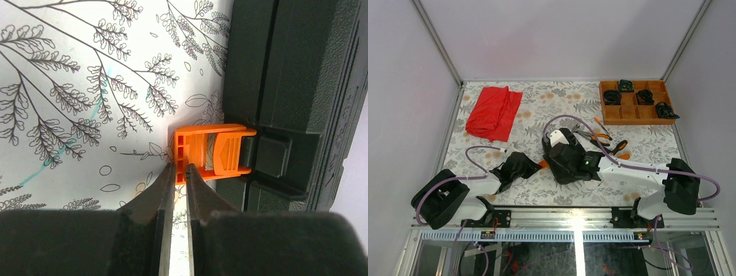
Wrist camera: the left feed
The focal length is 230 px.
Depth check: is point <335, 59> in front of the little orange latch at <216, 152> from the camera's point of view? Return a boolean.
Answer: true
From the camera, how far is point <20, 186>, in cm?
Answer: 9.1 cm
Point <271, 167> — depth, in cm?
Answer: 14.6 cm
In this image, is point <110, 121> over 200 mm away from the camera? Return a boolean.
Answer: false
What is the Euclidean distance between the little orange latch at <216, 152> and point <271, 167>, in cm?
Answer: 3.6 cm
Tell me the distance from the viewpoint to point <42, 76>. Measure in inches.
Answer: 3.4 in
